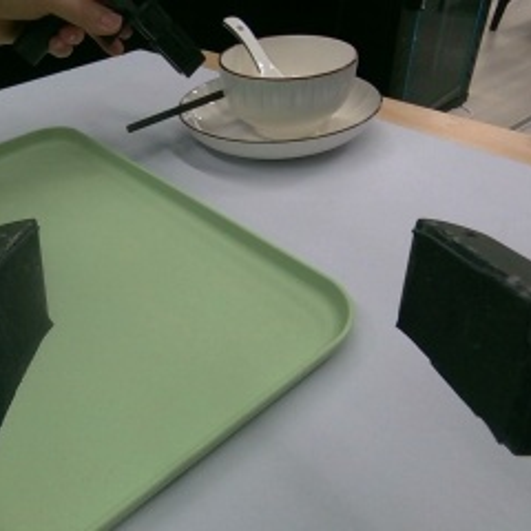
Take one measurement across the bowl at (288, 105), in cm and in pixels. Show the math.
Physical size ~ 9.9 cm
Edge pixels: (224, 87), (350, 87)
Size in the image = 350 - 224 = 126 px
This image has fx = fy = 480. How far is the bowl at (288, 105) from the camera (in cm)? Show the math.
Depth = focal length * physical size / size in the image = 480 * 9.9 / 126 = 37.7 cm
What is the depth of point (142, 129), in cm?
48.8
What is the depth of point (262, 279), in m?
0.285
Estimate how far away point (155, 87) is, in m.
0.589
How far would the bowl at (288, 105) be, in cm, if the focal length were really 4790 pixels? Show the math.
Depth = focal length * physical size / size in the image = 4790 * 9.9 / 126 = 376.4 cm
